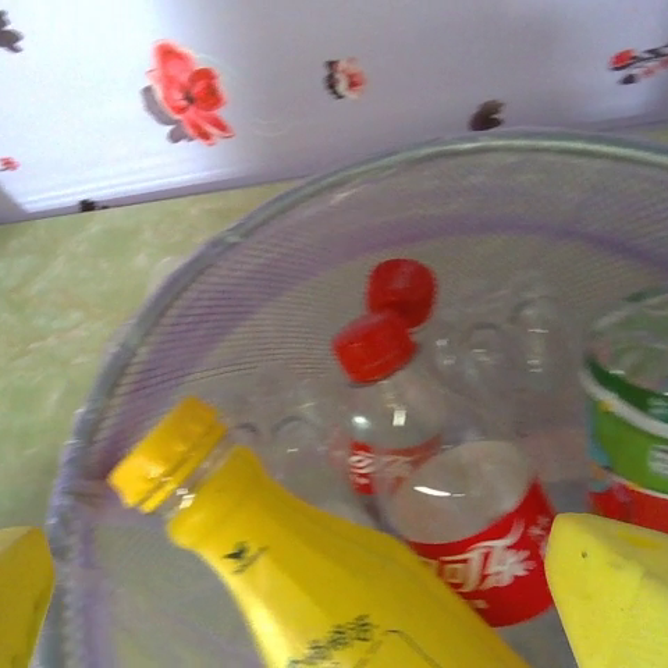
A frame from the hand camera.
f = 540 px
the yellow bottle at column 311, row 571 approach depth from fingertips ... 5.8 centimeters
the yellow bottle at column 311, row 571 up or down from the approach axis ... down
